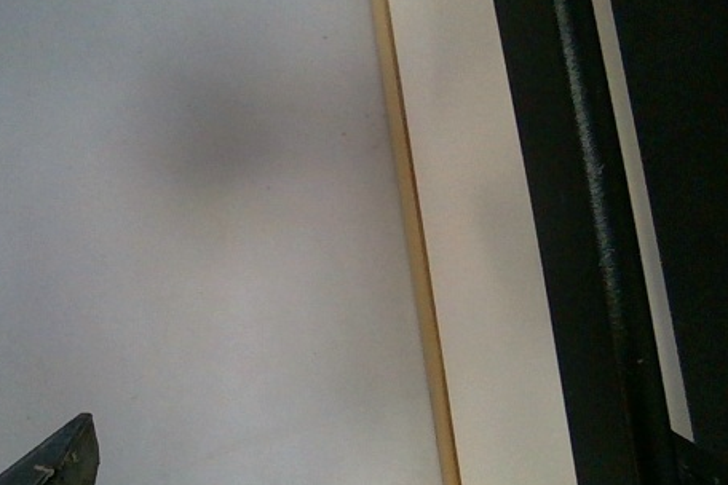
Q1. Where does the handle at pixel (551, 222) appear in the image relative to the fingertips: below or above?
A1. above

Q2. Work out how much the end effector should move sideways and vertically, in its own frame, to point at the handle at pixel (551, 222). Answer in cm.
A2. 2.8 centimeters right, 3.3 centimeters up

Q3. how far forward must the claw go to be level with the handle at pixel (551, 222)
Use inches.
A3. 0.3 inches

